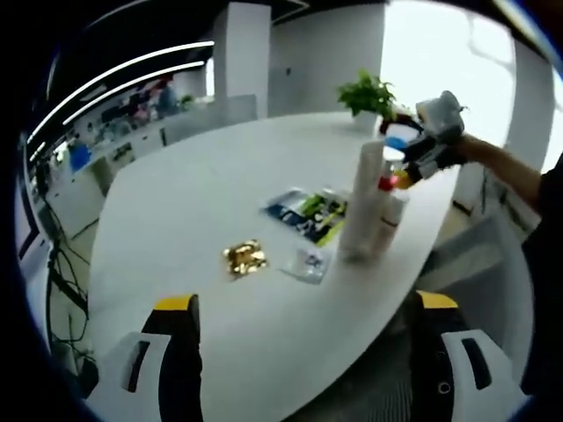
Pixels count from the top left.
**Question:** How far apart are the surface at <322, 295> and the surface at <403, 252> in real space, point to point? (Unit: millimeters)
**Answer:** 171 mm.

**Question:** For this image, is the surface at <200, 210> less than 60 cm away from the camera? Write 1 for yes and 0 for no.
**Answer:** 1

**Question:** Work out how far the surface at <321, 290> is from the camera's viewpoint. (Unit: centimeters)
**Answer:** 24.6 cm.

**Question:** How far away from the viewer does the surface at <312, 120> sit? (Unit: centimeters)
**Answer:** 111.0 cm.

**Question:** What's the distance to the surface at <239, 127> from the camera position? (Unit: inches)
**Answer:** 37.1 in.

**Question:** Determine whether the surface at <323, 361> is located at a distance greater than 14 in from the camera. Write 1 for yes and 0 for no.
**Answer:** 0

